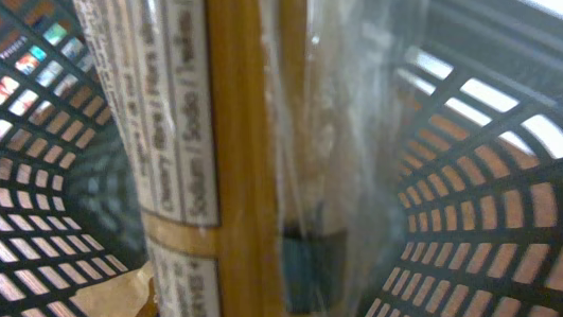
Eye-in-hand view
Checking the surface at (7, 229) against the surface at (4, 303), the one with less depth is the surface at (4, 303).
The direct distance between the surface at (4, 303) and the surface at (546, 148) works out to thirty-three centimetres.
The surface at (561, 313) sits sixteen centimetres from the camera.
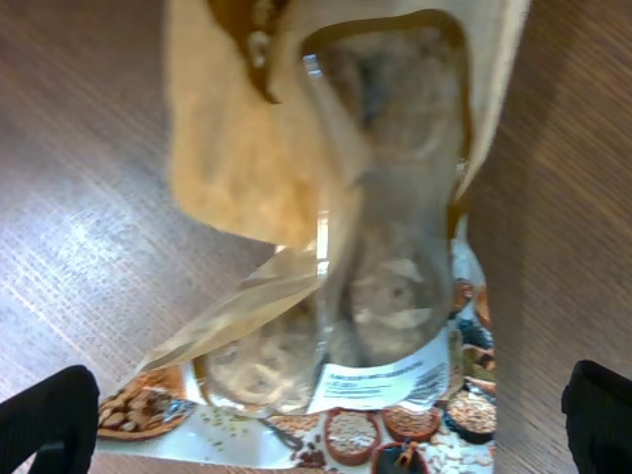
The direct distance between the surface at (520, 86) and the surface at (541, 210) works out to four centimetres.
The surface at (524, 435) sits sixteen centimetres from the camera.
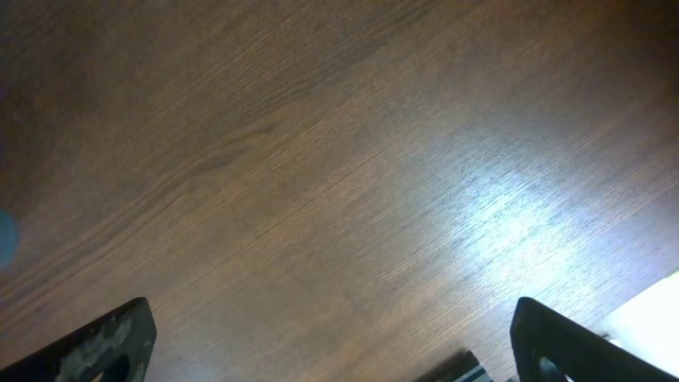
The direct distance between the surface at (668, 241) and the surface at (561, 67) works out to twenty-three centimetres.
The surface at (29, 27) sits twenty-eight centimetres from the camera.
